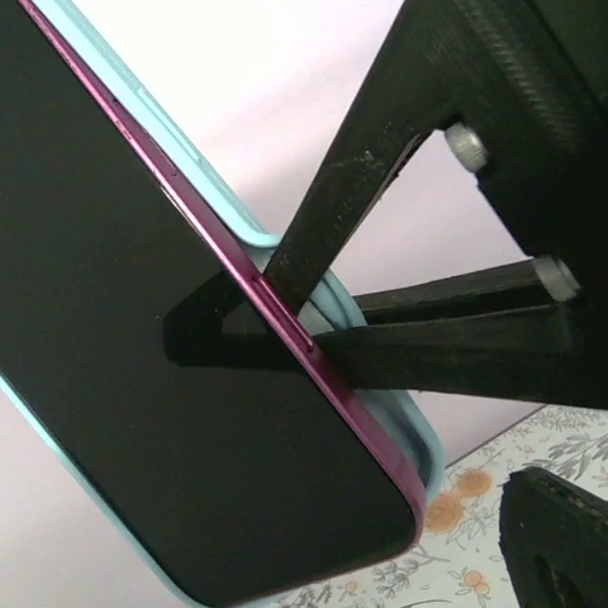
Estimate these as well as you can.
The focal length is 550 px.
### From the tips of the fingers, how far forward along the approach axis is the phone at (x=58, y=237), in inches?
1.5 inches

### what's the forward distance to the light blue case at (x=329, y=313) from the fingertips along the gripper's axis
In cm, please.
2.5 centimeters

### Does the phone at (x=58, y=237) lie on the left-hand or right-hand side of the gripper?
left

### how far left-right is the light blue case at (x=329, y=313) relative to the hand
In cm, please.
1.7 centimeters to the right

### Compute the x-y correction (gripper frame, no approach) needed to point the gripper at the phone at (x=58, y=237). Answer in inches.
1.5 inches to the left / 1.4 inches up

